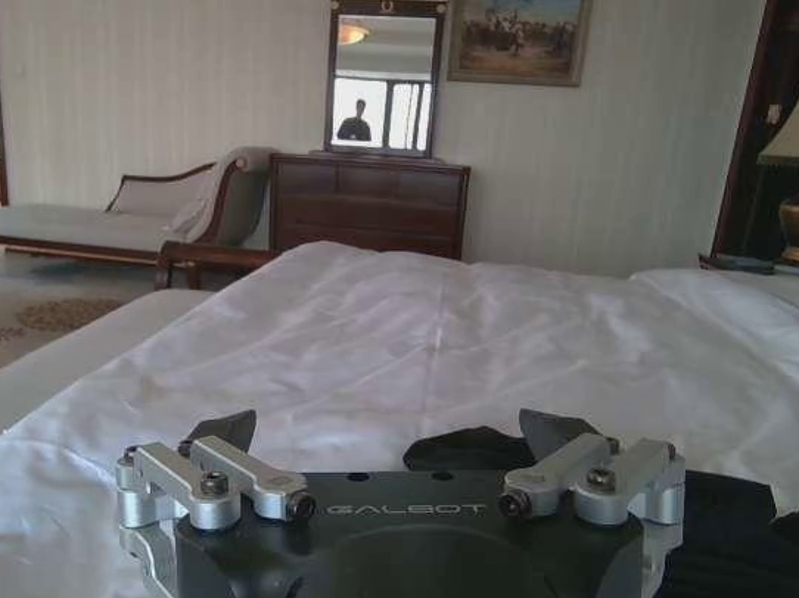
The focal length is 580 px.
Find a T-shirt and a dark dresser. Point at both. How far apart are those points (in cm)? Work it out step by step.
T-shirt: pixel (739, 548), depth ≈ 51.3 cm
Dark dresser: pixel (369, 202), depth ≈ 336.4 cm
Difference across the image ≈ 78.2 cm
Depth difference = 336.4 - 51.3 = 285.1 cm
Straight-line distance = √(difference across the image² + depth difference²) = √(78.2² + 285.1²) = 295.6 cm
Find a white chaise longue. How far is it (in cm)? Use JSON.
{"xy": [106, 215], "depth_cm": 379.3}
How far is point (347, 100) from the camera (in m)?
3.69
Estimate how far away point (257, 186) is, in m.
3.45
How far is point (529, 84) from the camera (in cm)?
354.5
